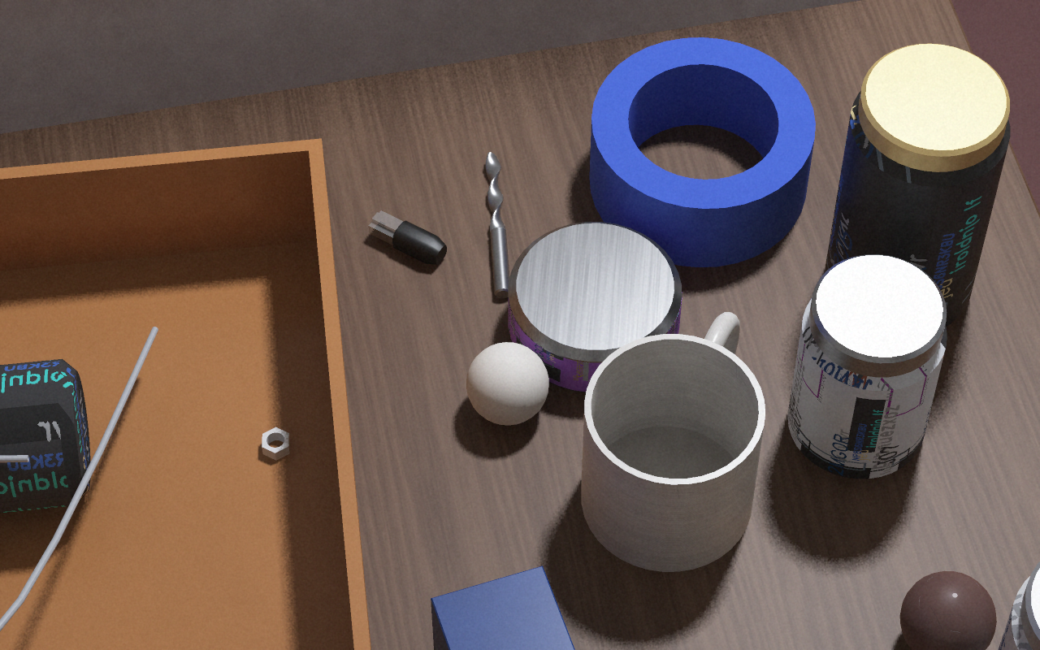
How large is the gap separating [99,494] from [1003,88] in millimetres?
463

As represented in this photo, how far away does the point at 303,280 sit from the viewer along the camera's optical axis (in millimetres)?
1244

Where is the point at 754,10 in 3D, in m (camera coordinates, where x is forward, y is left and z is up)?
(1.494, -0.142, 0.191)

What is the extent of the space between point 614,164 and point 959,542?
0.827 ft

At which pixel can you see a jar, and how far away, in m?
[923, 165], 1.116 m

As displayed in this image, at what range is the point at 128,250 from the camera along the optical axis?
1246 mm

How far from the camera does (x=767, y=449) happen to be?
1.188 m

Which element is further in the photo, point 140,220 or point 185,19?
point 185,19

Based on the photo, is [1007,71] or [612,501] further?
[1007,71]

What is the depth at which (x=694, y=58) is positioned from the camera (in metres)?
1.270

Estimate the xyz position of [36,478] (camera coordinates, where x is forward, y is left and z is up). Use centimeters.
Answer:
(112.1, 21.9, -6.9)

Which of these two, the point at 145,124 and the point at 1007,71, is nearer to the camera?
the point at 145,124

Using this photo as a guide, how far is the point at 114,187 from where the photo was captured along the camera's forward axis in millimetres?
1205

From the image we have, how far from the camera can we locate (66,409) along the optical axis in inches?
44.15

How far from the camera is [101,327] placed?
1.227m

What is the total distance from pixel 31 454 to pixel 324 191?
0.190 m

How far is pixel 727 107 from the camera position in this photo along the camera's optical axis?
4.233 ft

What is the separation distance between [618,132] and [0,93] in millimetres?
393
